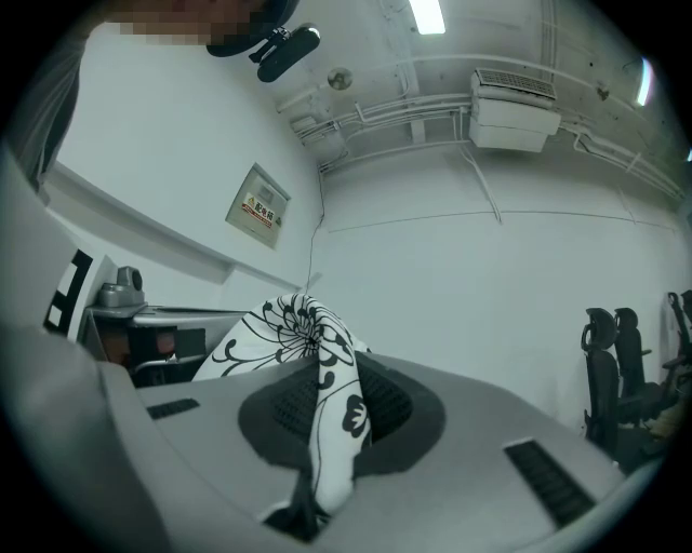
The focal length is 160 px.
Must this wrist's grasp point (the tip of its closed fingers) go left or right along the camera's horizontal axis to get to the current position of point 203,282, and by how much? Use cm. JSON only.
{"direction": "left", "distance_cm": 92.3}

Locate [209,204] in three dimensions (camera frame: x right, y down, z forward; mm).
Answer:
(-884, -454, 828)

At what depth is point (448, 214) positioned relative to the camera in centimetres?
135.4

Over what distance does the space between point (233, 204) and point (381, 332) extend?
1.50 metres

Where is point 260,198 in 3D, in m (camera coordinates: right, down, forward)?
(-0.775, -0.692, 1.299)

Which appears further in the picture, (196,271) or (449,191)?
(449,191)

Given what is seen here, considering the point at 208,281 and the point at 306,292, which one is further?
the point at 306,292

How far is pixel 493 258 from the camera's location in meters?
1.08

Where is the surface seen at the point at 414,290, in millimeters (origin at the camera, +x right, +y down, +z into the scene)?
(542, 121, 1231)

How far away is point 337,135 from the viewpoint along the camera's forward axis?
1483 mm

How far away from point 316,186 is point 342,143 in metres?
0.61

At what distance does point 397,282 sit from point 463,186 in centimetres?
131.0

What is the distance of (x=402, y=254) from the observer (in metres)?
1.37

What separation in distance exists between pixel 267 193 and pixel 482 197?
2151mm

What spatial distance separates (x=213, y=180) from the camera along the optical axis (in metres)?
0.85

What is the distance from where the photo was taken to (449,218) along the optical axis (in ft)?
4.39

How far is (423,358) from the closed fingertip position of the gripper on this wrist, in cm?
121.2

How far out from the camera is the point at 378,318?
1247 mm

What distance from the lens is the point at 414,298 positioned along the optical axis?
1209 mm

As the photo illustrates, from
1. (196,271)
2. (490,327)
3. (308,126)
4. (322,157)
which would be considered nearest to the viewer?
(196,271)

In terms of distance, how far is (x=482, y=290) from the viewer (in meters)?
1.04

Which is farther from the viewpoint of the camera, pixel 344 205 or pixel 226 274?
pixel 344 205

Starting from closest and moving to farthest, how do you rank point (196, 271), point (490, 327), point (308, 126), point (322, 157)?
point (196, 271) → point (490, 327) → point (308, 126) → point (322, 157)

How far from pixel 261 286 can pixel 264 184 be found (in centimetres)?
97.6

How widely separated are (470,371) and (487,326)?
0.34m

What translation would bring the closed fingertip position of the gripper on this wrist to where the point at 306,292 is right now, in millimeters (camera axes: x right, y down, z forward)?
(-373, 116, 1440)

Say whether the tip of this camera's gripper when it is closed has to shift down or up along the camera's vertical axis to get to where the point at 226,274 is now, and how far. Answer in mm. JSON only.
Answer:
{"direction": "up", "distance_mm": 52}
